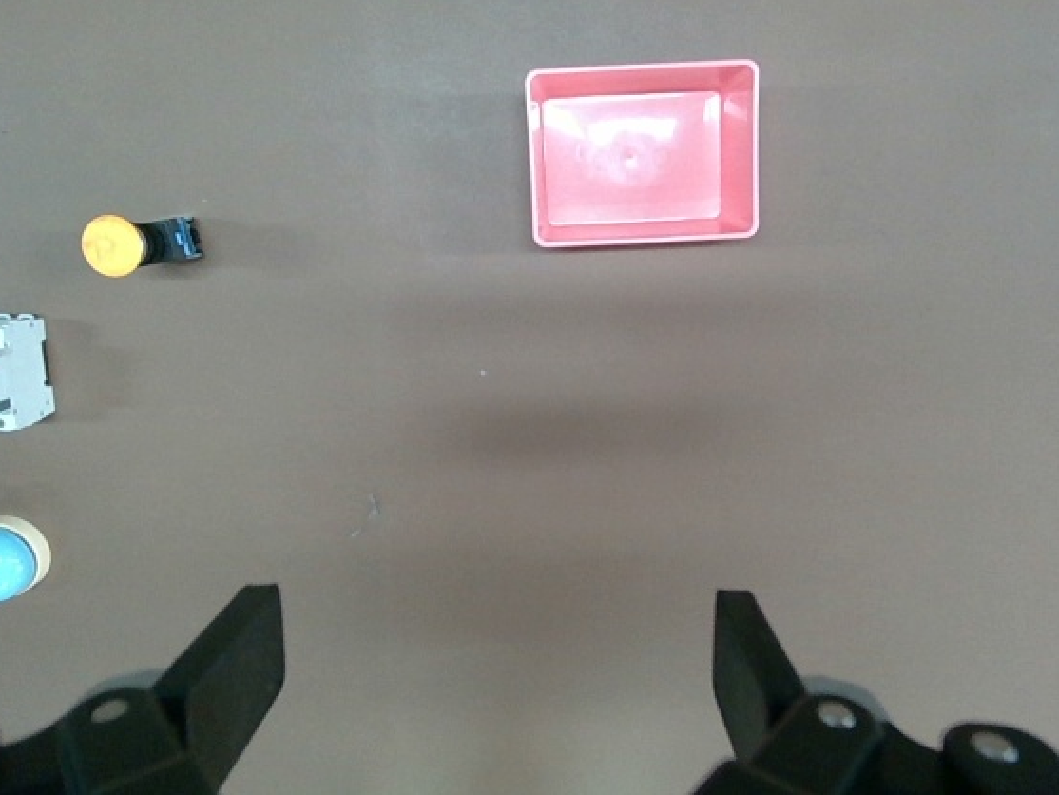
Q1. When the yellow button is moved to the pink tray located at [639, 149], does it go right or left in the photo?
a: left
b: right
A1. b

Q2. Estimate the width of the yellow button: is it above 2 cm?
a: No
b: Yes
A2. b

